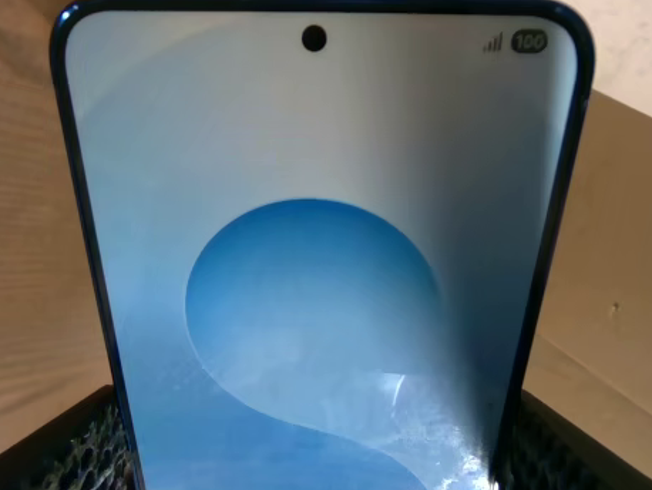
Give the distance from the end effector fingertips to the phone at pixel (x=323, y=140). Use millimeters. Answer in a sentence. Measured from the fingertips, the phone at pixel (x=323, y=140) is 56mm away.
